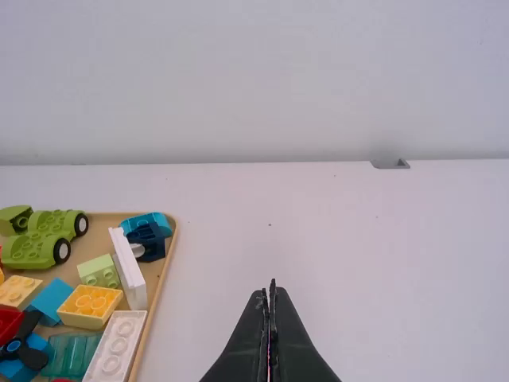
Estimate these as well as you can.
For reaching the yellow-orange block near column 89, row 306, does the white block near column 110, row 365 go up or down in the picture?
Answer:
up
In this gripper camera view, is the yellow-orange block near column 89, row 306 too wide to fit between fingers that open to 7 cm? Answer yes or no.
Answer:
No
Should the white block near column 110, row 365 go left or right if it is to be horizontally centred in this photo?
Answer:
right
